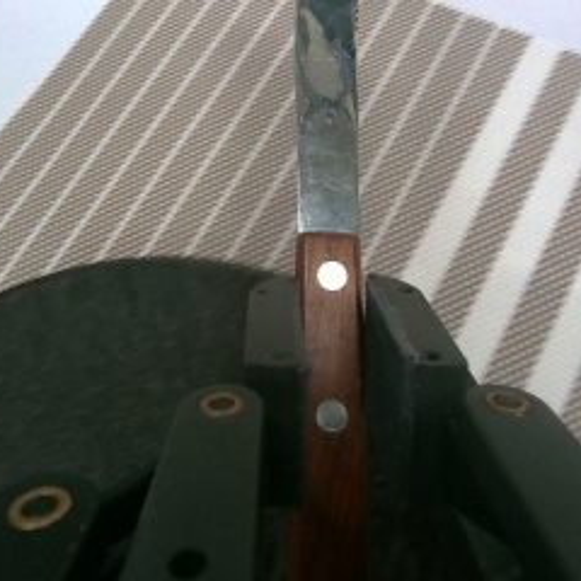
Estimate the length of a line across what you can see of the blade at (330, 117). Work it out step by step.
Physical size ≈ 1.1 cm
Endpoints: (299, 117), (357, 117)
Size in the image = 357 − 299 = 58 px
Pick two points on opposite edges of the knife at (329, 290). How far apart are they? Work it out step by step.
Physical size ≈ 1.0 cm
Endpoints: (301, 290), (359, 290)
Size in the image = 359 − 301 = 58 px
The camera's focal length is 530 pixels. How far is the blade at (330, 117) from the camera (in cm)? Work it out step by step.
Depth = focal length × physical size / size in the image = 530 × 1.1 / 58 = 10.1 cm
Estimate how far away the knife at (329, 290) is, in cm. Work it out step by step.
Depth = focal length × physical size / size in the image = 530 × 1.0 / 58 = 9.1 cm
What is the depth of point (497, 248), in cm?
16.2
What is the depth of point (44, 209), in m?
0.18
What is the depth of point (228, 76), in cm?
19.1
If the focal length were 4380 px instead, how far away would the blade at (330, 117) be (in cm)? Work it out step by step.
Depth = focal length × physical size / size in the image = 4380 × 1.1 / 58 = 83.1 cm
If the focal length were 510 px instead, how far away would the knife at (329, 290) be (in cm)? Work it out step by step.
Depth = focal length × physical size / size in the image = 510 × 1.0 / 58 = 8.8 cm
